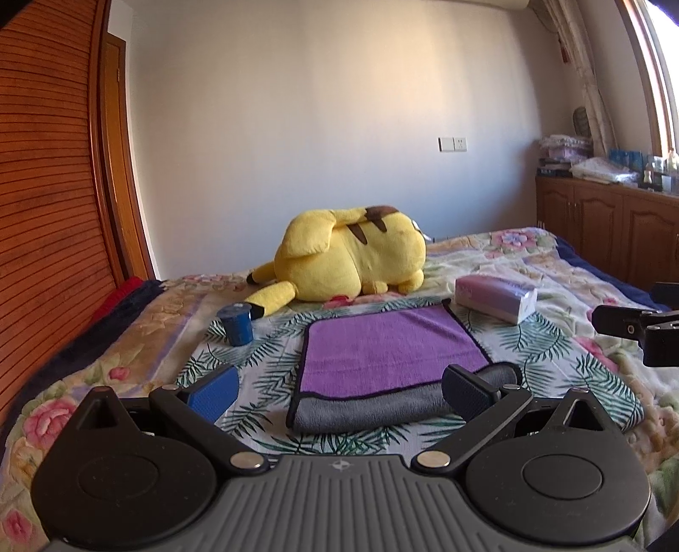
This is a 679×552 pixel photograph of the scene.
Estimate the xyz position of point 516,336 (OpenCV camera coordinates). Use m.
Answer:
(0.300, 0.074, 0.487)

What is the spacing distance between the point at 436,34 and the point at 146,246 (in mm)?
2223

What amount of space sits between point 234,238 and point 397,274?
1.30 m

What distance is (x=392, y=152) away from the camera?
64.38 inches

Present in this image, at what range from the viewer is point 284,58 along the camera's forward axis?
4.611 feet

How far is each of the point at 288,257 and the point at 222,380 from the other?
0.63 metres

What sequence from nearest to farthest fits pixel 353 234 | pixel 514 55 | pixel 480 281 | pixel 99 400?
pixel 99 400
pixel 480 281
pixel 353 234
pixel 514 55

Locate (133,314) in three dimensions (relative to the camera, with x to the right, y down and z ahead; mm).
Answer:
(-555, 53, 704)

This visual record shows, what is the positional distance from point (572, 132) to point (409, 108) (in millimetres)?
1212

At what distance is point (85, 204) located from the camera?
2.121 ft

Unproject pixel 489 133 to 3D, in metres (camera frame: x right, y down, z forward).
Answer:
(0.884, -0.973, 1.585)

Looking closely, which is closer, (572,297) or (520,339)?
(520,339)

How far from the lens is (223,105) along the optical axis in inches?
58.47

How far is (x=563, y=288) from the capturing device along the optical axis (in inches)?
26.22

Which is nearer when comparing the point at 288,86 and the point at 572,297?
the point at 572,297

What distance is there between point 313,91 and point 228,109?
0.50 m

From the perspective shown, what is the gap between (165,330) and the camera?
653mm

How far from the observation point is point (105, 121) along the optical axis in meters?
0.66

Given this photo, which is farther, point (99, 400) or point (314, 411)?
point (314, 411)

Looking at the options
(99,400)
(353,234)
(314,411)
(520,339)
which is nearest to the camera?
(99,400)

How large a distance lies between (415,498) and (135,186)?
6.952ft

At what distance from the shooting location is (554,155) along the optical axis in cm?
144.9

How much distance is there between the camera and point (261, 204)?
1.72m
